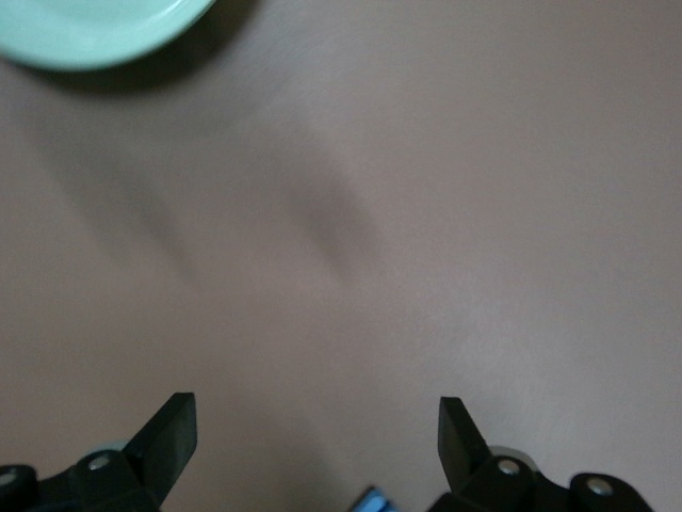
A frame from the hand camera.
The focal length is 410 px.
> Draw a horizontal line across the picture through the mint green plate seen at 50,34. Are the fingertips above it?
No.
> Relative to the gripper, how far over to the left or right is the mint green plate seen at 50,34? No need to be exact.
Compared with the fingertips, the mint green plate seen at 50,34 sits off to the side by 0.15 meters left.
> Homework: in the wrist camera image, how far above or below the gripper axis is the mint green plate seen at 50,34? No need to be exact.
Viewed through the wrist-mounted camera, the mint green plate seen at 50,34 is displaced vertically from the gripper's boresight by 0.18 meters up.
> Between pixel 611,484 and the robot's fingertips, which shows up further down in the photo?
In the photo, pixel 611,484 appears further down.
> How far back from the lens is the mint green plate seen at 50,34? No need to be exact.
From the lens, the mint green plate seen at 50,34 is about 0.22 meters away.
